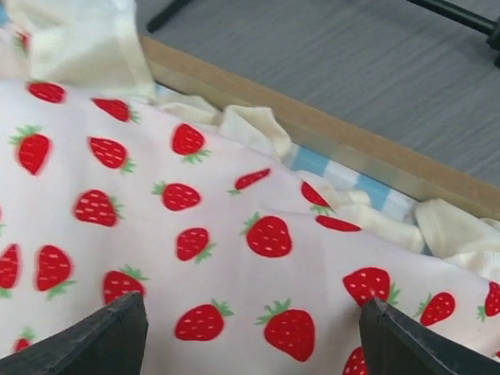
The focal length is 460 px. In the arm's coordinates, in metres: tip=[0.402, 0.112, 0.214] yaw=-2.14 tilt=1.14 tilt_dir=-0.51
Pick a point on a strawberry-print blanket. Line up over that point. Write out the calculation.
Strawberry-print blanket: at (24, 197)
Spot straight below the gripper: (252, 309)
Error right in the image ≈ -0.089 m
Error up in the image ≈ 0.044 m
Image right, in the arm's axes = (cos(yaw), sin(yaw)) = (cos(-2.14), sin(-2.14)) = (-0.539, -0.842)
Image up, in the arm's axes = (-sin(yaw), cos(yaw)) = (0.842, -0.539)
Move = error right * image right + error up * image up = -0.089 * (-0.539, -0.842) + 0.044 * (0.842, -0.539) = (0.085, 0.051) m
Target = tip + move = (0.402, 0.112) + (0.085, 0.051) = (0.487, 0.163) m
Length of the move = sqrt(0.085^2 + 0.051^2) = 0.099 m
Already lined up (within 0.02 m)? 0.099 >= 0.02, so no
